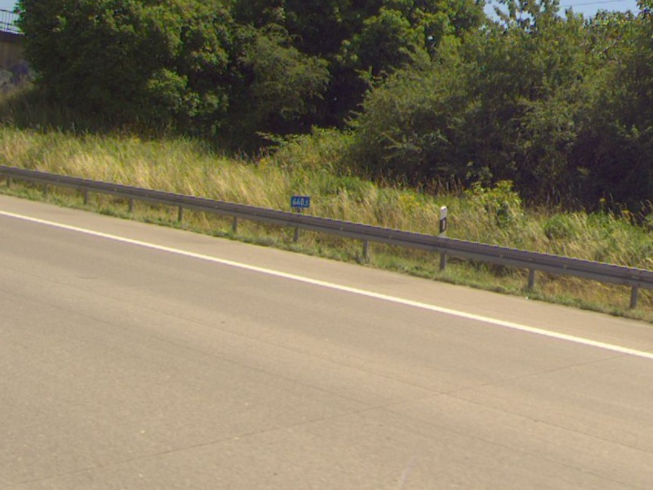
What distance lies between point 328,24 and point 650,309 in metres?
30.2

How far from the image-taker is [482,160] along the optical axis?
79.7 ft

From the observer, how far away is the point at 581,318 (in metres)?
12.0

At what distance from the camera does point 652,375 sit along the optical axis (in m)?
7.87

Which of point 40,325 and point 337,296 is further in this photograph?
point 337,296

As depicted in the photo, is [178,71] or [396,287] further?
[178,71]

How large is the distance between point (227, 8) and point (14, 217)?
28.1 m

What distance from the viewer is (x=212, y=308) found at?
939 centimetres

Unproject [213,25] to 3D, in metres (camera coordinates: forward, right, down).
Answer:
(42.46, -5.36, -10.49)

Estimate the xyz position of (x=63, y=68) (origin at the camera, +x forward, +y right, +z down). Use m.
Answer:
(39.59, -11.29, -7.57)

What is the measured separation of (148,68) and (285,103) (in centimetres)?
600

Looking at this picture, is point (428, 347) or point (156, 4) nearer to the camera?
point (428, 347)

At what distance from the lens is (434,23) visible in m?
41.5

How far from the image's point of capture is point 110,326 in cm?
782

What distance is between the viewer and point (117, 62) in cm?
3830

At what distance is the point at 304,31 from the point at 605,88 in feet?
73.8

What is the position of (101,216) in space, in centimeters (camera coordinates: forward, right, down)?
(2169, -528, -70)

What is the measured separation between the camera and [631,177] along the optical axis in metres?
21.2

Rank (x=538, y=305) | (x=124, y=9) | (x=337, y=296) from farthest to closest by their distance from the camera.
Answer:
(x=124, y=9) → (x=538, y=305) → (x=337, y=296)

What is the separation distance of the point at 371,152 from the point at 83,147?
10.5 m

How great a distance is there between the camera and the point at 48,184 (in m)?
25.1

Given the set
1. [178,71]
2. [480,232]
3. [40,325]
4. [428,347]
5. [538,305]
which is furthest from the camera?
[178,71]

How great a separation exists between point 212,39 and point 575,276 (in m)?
31.2
